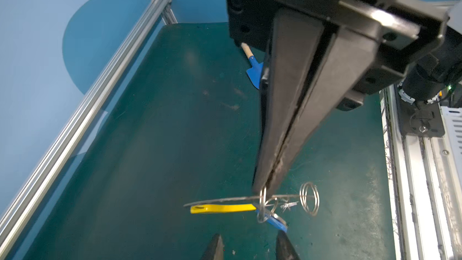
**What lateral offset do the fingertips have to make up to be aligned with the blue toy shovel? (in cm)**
1.6 cm to the right

